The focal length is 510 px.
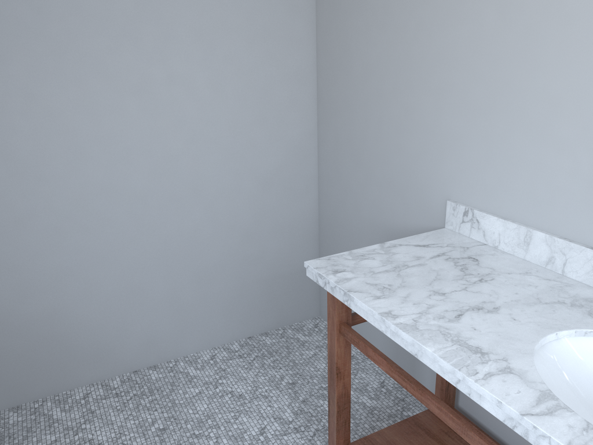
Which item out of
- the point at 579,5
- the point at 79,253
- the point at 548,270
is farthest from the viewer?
the point at 79,253

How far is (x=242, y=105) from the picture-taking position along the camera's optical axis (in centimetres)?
250

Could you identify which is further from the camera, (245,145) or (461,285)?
(245,145)

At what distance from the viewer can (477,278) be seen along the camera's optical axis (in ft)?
5.07

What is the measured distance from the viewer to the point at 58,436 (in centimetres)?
220

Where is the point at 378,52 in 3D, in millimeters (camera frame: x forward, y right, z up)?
(2170, 346, 718)

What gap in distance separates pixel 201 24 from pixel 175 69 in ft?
0.77

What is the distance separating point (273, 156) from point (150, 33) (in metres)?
0.82

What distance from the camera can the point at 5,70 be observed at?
2.00 metres

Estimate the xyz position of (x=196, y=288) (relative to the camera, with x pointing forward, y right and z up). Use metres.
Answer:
(2.66, -0.52, -0.34)

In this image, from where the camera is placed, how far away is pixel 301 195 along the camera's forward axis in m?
2.81

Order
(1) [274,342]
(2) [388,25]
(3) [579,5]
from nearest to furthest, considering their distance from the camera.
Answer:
(3) [579,5], (2) [388,25], (1) [274,342]

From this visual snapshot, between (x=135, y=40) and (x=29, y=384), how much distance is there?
1639 millimetres

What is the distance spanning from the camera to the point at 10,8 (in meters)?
1.96

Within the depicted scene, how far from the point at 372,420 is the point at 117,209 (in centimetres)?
148

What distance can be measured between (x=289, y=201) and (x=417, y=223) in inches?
33.3

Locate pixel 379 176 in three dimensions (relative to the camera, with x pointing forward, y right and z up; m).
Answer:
(2.32, 0.37, 0.21)

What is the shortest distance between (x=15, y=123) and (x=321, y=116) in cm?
141

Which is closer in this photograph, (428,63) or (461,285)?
(461,285)

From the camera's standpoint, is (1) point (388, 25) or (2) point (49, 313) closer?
(1) point (388, 25)

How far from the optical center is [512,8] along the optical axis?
5.14 feet

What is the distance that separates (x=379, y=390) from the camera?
7.96 feet

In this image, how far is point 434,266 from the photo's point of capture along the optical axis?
164cm
